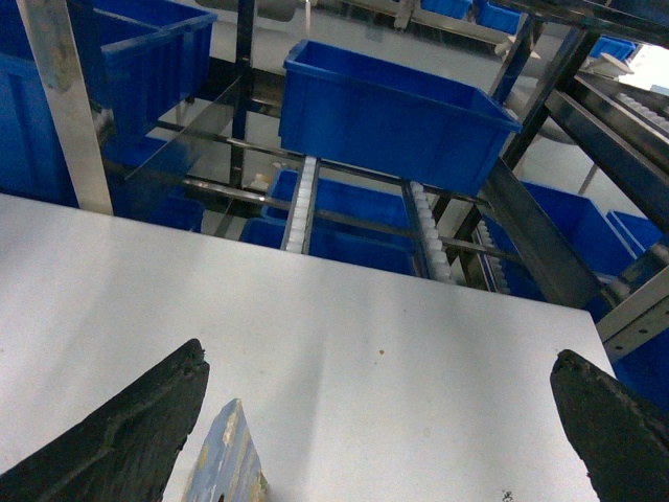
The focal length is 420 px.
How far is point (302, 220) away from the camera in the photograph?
647 millimetres

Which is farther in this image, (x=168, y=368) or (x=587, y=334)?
(x=587, y=334)

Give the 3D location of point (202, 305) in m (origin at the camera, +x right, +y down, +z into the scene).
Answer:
(-0.137, 0.045, 0.408)

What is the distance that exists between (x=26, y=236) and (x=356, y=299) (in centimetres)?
34.1

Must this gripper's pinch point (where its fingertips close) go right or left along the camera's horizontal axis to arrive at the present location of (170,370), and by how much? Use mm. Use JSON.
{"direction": "left", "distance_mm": 44}

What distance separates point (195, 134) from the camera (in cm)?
74.3

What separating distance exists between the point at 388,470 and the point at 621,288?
39.0cm

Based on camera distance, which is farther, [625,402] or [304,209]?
[304,209]

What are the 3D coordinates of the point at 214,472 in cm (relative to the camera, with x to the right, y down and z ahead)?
(-5.7, 9.6, 18.6)

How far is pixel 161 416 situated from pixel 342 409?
31.0cm

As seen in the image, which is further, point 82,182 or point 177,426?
point 82,182

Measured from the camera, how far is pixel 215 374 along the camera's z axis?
36.6 centimetres

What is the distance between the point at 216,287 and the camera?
1.397 ft

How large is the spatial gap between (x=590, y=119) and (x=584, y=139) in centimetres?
4.0

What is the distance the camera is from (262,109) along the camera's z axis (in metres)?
1.05

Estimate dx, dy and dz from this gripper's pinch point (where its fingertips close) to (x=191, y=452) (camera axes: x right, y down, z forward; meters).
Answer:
(-0.125, 0.126, 0.218)

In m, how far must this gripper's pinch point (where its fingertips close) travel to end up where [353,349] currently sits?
0.32

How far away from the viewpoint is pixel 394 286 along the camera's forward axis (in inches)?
18.86

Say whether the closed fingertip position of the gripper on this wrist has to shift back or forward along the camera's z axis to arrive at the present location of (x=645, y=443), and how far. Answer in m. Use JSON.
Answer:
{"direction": "back", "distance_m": 0.029}

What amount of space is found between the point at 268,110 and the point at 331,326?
79.0cm

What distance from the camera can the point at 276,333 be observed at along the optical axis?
0.41 meters

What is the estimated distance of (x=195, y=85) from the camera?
0.94 meters

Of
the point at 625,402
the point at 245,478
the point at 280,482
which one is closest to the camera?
the point at 625,402

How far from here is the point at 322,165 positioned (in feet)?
2.85

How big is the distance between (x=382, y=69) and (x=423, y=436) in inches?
34.34

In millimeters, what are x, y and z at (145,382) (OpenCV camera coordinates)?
(-39, 24, 81)

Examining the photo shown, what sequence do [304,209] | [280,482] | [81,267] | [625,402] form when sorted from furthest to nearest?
[304,209] → [81,267] → [280,482] → [625,402]
